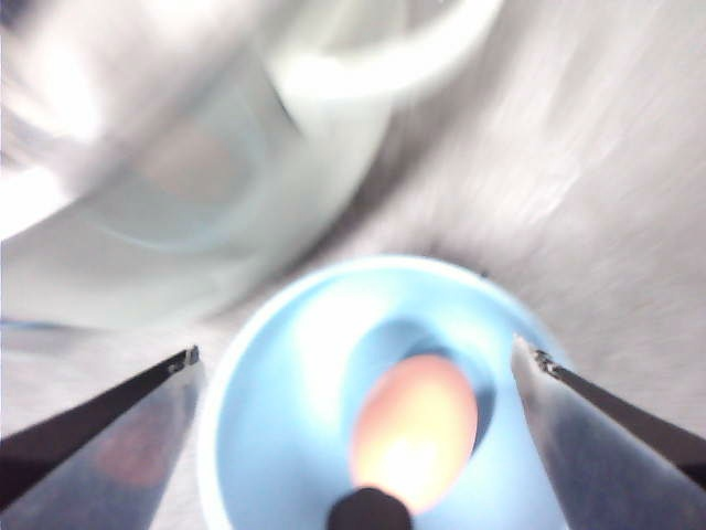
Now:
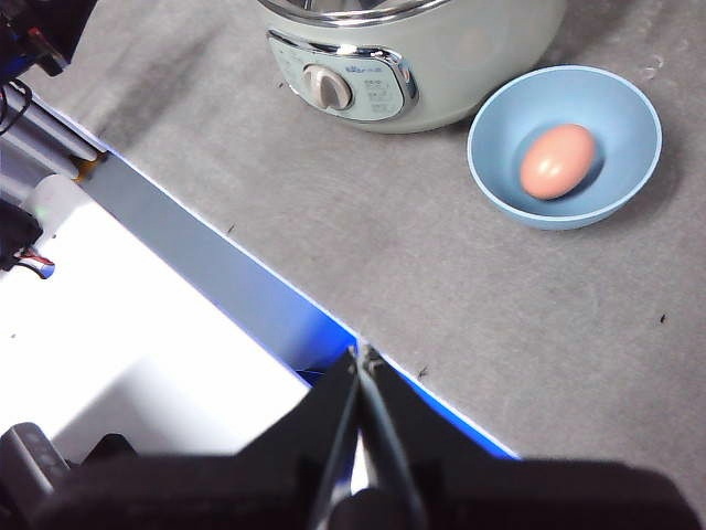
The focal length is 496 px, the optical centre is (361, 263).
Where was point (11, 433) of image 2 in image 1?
out of view
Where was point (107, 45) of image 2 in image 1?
out of view
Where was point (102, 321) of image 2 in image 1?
out of view
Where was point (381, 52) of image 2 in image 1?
out of view
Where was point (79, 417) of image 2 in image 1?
out of view
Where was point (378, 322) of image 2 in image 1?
out of view
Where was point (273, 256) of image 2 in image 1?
out of view
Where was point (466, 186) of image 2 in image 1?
hidden
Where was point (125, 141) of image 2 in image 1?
out of view
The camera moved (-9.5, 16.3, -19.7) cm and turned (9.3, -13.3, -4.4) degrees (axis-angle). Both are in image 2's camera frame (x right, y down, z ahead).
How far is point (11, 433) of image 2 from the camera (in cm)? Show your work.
In image 1: out of view, so can't triangulate
Depth by eye ≈ 34.8 cm
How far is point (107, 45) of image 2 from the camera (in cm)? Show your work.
In image 1: out of view, so can't triangulate
Depth by eye ≈ 59.6 cm
